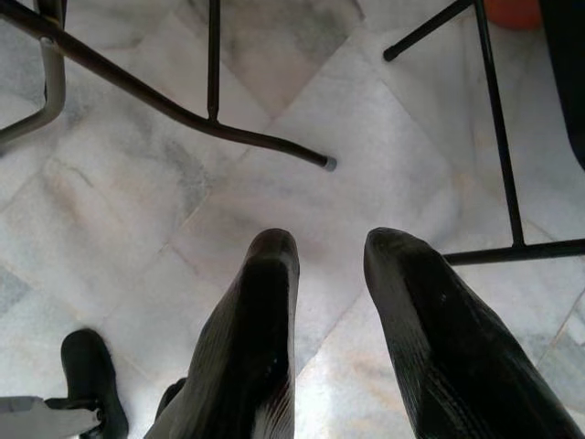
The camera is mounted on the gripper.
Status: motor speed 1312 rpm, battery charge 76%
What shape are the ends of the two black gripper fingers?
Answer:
The ends of the fingers are rounded.
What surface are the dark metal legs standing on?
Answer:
A marble-look tiled floor
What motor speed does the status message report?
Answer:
1312 rpm
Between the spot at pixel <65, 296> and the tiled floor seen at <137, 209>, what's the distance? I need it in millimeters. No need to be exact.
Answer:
191mm.
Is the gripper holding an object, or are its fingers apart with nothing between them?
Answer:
Apart with nothing between them
